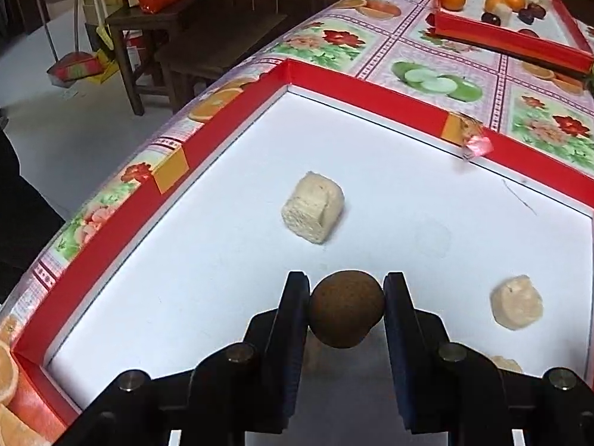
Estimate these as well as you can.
Question: Give me the depth of the round brown fruit @ (x=348, y=302). A rough figure will do.
Answer: 0.11 metres.

Question: What gripper opening do I need for the round brown fruit @ (x=348, y=302)? A rough figure will do.
Answer: 0.02 metres.

